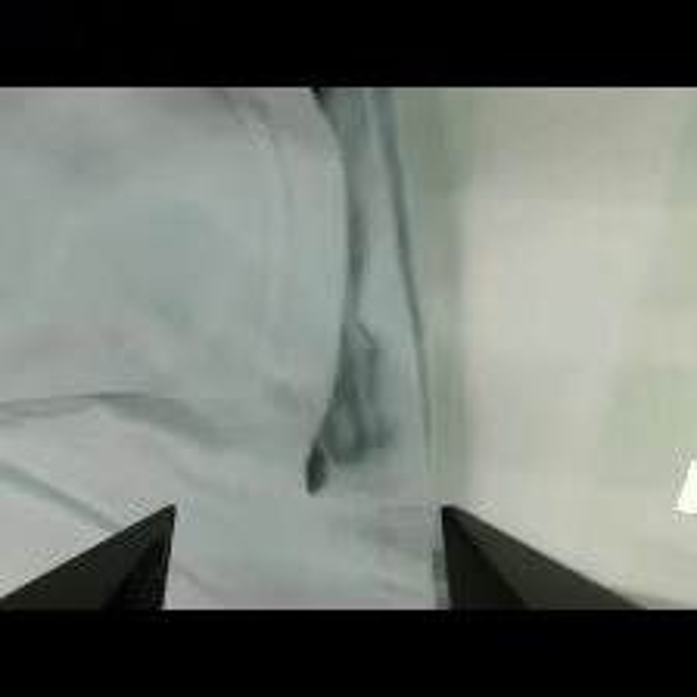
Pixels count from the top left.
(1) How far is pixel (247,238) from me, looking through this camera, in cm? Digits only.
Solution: 21.2
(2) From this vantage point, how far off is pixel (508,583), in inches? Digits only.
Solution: 5.9
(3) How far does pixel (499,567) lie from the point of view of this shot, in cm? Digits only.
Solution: 15.5
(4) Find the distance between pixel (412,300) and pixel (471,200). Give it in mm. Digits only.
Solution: 35
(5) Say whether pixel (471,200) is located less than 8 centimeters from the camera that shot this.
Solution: nope
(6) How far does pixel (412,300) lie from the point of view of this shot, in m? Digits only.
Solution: 0.204
